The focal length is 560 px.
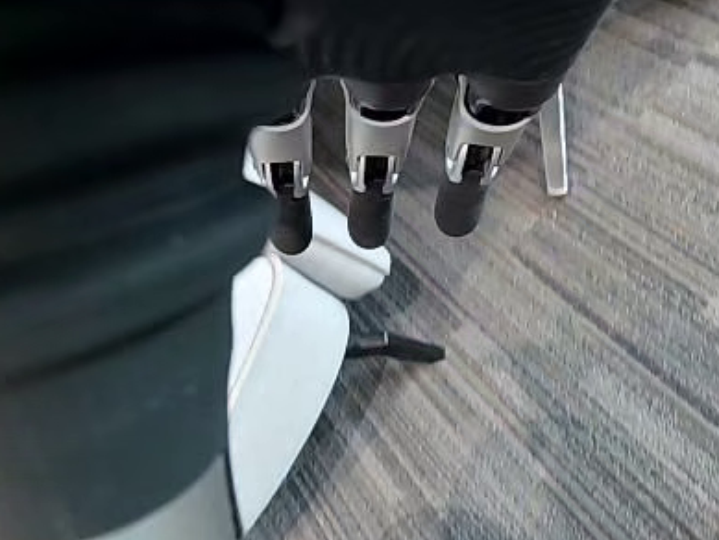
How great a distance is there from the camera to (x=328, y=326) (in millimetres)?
535

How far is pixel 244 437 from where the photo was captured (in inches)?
18.46

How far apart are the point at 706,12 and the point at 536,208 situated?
280 millimetres

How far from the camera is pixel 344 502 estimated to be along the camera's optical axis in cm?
72.1

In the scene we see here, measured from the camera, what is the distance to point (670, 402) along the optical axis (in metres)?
0.557

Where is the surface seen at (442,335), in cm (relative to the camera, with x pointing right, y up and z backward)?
(10.5, -8.4, -70.9)

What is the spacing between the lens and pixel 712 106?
0.605 m

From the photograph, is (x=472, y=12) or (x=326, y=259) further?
(x=326, y=259)

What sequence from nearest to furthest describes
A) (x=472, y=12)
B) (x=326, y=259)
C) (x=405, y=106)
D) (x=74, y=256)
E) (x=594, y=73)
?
1. (x=74, y=256)
2. (x=472, y=12)
3. (x=405, y=106)
4. (x=326, y=259)
5. (x=594, y=73)

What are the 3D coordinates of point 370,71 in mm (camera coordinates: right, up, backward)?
(2, 30, -83)

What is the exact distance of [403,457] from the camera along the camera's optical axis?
0.692m

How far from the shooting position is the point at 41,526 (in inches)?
2.39

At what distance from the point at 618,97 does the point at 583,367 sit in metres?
0.319

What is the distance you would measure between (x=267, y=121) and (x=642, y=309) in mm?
612

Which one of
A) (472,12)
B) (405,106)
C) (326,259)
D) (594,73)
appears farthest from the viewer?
(594,73)

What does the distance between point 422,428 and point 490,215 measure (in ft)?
0.919

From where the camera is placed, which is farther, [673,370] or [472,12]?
[673,370]

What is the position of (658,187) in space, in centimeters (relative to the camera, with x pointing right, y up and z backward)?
(32.5, 8.9, -61.4)

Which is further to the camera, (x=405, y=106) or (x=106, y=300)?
(x=405, y=106)

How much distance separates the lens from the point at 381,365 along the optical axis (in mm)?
744

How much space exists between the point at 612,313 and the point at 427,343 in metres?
0.209

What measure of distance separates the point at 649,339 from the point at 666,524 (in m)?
0.175

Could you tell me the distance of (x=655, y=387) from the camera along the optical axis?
0.567m
